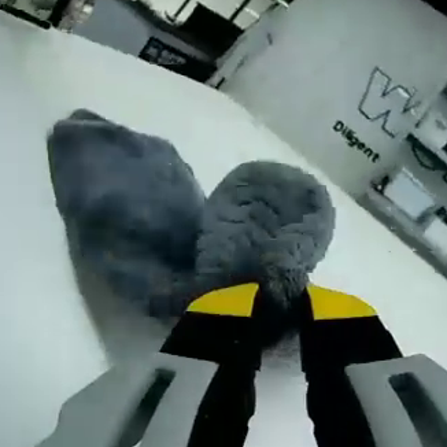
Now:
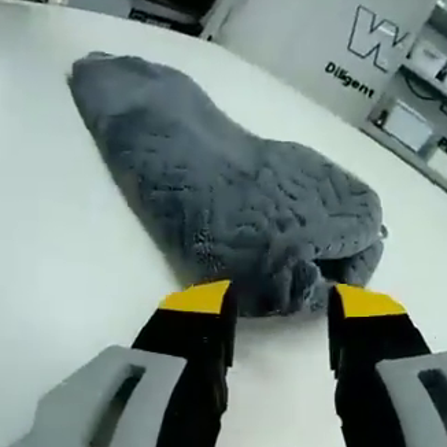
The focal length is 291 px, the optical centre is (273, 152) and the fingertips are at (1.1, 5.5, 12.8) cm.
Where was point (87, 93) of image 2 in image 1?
[62, 163]
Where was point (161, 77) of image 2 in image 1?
[146, 152]
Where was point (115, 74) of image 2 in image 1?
[96, 146]
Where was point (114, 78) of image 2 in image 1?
[94, 151]
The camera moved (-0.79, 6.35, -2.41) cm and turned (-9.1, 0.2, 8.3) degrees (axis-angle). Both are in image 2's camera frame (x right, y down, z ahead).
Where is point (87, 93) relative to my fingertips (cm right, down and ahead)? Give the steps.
In image 1: (62, 163)
Lens distortion: too large to triangulate
Depth by eye ≈ 23.5 cm
Right of the camera ≈ -18.0 cm
Down from the camera ≈ -5.7 cm
Offset = (right, down, depth) − fingertips = (-18.0, -5.7, 23.5) − (1.1, 5.5, 12.8) = (-19.1, -11.2, 10.7) cm
Would closing now pinch that exact spot? no
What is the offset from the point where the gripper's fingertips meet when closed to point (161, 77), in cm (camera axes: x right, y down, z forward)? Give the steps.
In image 1: (146, 152)
Lens distortion: too large to triangulate
Depth by eye ≈ 28.7 cm
Right of the camera ≈ -12.0 cm
Down from the camera ≈ -8.1 cm
Offset = (right, down, depth) − fingertips = (-12.0, -8.1, 28.7) − (1.1, 5.5, 12.8) = (-13.1, -13.6, 15.9) cm
Would closing now pinch that exact spot? no
